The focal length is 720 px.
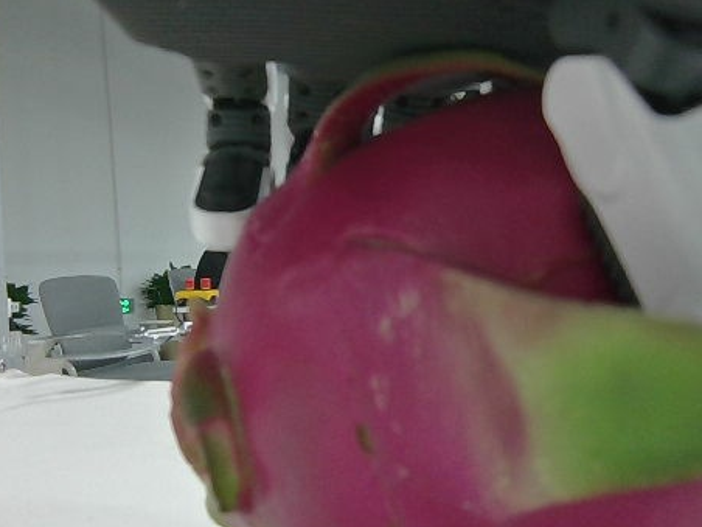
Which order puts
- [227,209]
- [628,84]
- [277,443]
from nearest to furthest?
[628,84] → [277,443] → [227,209]

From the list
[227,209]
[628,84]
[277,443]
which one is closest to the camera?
[628,84]

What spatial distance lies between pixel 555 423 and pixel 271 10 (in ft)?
0.185

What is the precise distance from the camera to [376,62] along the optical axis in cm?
9.4

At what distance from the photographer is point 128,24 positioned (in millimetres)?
91

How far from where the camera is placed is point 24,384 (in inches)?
23.19

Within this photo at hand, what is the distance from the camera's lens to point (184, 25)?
90 mm

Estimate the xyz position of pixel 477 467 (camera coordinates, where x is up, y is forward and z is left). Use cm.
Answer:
(-2.3, 8.1, -1.4)

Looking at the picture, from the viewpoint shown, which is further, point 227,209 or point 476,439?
point 227,209

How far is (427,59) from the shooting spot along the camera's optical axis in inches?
3.56

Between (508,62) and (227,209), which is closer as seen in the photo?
(508,62)

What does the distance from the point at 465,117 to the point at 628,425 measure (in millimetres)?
42

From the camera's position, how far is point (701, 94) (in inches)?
2.75

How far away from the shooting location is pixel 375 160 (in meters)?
0.092

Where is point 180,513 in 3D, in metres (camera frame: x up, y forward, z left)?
(-0.102, 0.290, 0.069)

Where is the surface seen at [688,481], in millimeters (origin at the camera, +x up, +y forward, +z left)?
(-22, 73, -34)

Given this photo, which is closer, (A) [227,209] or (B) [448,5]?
(B) [448,5]

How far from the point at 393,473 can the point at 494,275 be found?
28 mm

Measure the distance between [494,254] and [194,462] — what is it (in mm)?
55

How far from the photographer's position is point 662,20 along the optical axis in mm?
68

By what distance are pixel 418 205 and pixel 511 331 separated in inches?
0.77

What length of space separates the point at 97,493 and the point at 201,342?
24.9cm

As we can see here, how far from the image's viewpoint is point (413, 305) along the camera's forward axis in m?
0.082
